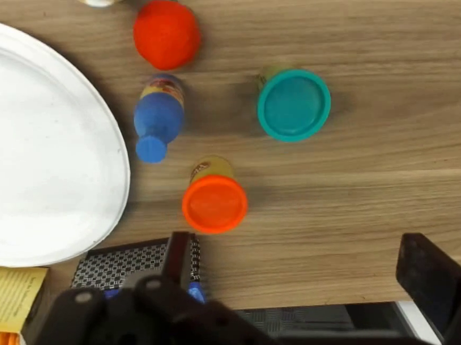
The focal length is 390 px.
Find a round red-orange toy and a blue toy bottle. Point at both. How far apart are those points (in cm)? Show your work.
Round red-orange toy: at (167, 35), depth ≈ 25.1 cm
Blue toy bottle: at (159, 108), depth ≈ 24.2 cm
Difference in the image plane ≈ 4.9 cm
Depth difference = 25.1 - 24.2 = 0.9 cm
Total distance = √(difference in the image plane² + depth difference²) = √(4.9² + 0.9²) = 5.0 cm
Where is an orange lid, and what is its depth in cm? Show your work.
Location: (214, 200)
Opposite edges: (182, 204), (247, 204)
Span in pixels = 247 - 182 = 65 px
Actual span ≈ 5.0 cm
Distance = focal length × actual span / span in pixels = 390 × 5.0 / 65 = 30.0 cm
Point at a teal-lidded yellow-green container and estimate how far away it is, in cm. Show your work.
Location: (295, 96)
Opposite edges: (293, 141), (295, 67)
Span in pixels = √((295 - 293)² + (141 - 67)²) = 74 px
Actual span ≈ 5.1 cm
Distance = focal length × actual span / span in pixels = 390 × 5.1 / 74 = 26.9 cm
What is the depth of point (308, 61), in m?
0.31
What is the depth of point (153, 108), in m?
0.24
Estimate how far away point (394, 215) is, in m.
0.39
